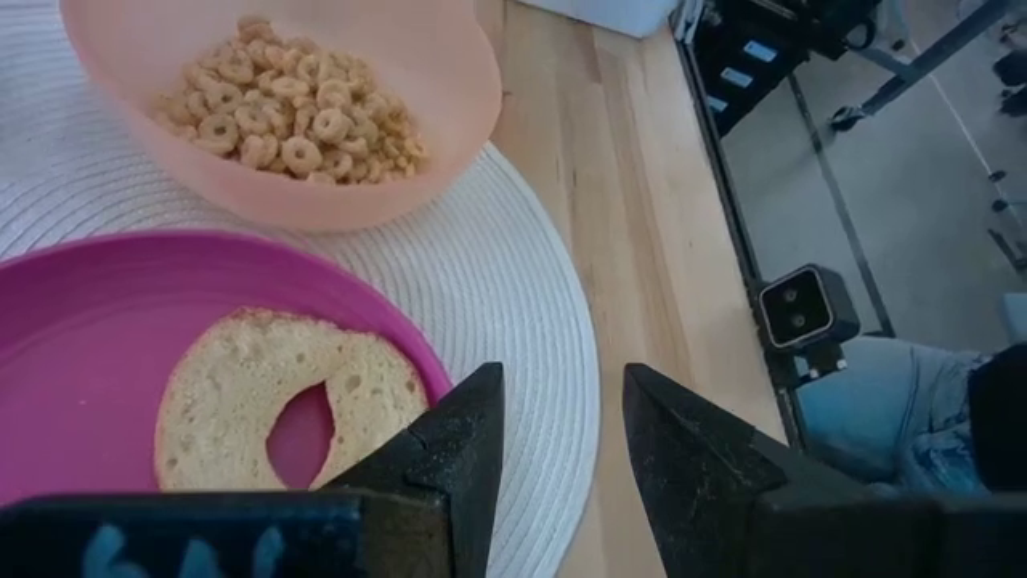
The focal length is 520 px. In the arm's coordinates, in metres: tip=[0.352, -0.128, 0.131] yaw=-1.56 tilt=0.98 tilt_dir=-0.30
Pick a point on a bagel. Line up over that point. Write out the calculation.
Bagel: pixel (284, 395)
Spot straight below the gripper: (408, 498)
Gap right in the image ≈ -0.055 m
Gap up in the image ≈ 0.028 m
Image right, in the arm's axes = (cos(yaw), sin(yaw)) = (cos(-1.56), sin(-1.56)) = (0.011, -1.000)
Image up, in the arm's axes = (-sin(yaw), cos(yaw)) = (1.000, 0.011)
Move = gap right × image right + gap up × image up = -0.055 × (0.011, -1.000) + 0.028 × (1.000, 0.011) = (0.027, 0.055) m
Target = tip + move = (0.352, -0.128) + (0.027, 0.055) = (0.379, -0.073) m
Distance to move = √(0.027² + 0.055²) = 0.061 m
Lined up before the move (within 0.02 m)? 0.061 ≥ 0.02, so no
